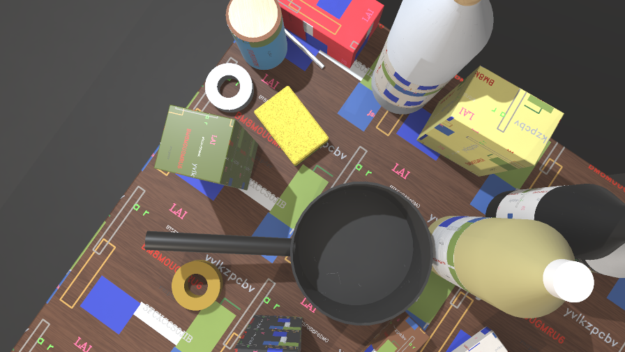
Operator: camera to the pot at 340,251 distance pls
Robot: About 0.660 m.
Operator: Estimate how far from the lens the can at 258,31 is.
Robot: About 0.561 m.
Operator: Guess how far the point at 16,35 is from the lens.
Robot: About 1.602 m.
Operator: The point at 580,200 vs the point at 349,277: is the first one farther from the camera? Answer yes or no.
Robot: No.
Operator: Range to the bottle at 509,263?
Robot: About 0.402 m.
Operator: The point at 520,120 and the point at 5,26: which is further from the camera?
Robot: The point at 5,26.
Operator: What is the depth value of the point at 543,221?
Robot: About 0.493 m.
